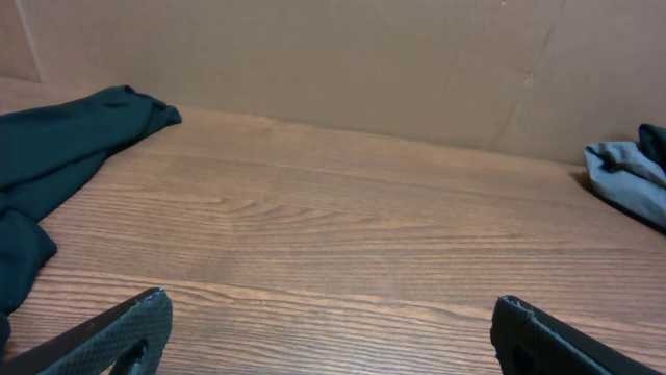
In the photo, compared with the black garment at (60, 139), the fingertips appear lower.
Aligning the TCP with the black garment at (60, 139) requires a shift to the left.
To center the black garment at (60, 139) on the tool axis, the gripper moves 12.2 in left and 1.8 in down.
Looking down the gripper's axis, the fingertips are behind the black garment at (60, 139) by 11.6 in.
